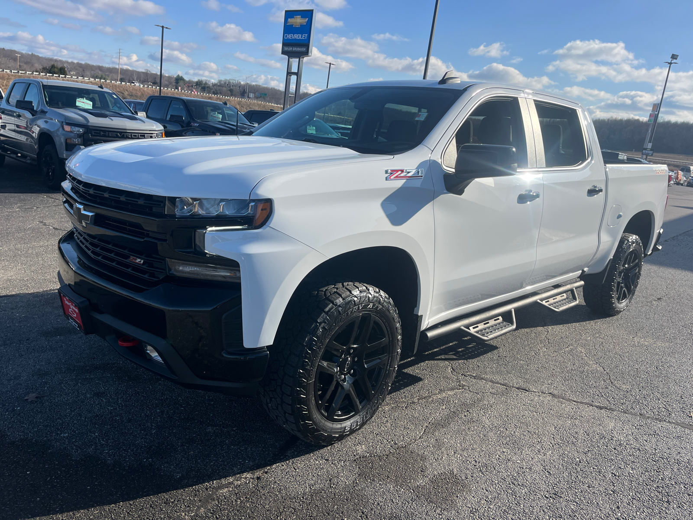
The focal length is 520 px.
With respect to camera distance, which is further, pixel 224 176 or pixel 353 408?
pixel 353 408

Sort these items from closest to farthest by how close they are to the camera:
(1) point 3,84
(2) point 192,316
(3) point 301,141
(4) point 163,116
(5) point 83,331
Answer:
1. (2) point 192,316
2. (5) point 83,331
3. (3) point 301,141
4. (4) point 163,116
5. (1) point 3,84

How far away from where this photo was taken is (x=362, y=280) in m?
3.08

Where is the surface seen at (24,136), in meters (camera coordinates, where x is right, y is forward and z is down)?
(-5.95, 9.63, -2.27)

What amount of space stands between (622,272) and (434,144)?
124 inches

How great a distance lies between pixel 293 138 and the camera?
357cm

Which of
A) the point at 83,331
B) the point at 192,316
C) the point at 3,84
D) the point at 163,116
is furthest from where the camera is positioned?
the point at 3,84

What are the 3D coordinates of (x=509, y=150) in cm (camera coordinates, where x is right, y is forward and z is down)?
(92, 295, -62)

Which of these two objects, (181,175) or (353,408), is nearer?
(181,175)

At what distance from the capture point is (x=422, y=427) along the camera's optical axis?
3.04m

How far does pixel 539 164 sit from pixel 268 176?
91.0 inches

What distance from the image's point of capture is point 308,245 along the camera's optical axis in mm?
2342

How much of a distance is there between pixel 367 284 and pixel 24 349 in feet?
7.90

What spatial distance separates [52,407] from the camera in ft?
9.51

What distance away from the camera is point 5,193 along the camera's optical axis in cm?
872

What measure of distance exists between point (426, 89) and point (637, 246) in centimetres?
302

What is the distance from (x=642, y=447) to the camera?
3021mm

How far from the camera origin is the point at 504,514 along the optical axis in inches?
93.3

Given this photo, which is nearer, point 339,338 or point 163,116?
point 339,338

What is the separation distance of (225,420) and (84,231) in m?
1.28

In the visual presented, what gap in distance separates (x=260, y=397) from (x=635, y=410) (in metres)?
2.52

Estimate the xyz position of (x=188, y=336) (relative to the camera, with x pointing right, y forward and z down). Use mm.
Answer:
(-674, 2223, 324)

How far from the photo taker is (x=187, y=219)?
2199 millimetres
